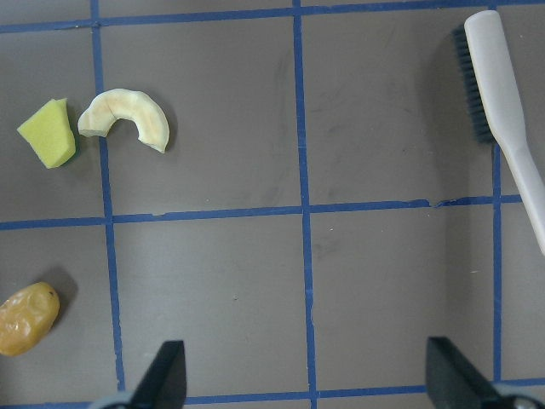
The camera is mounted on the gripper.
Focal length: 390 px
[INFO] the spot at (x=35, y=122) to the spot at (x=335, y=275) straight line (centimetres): 40.6
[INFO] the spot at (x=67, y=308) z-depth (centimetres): 50.2
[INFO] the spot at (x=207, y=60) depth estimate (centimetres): 47.9
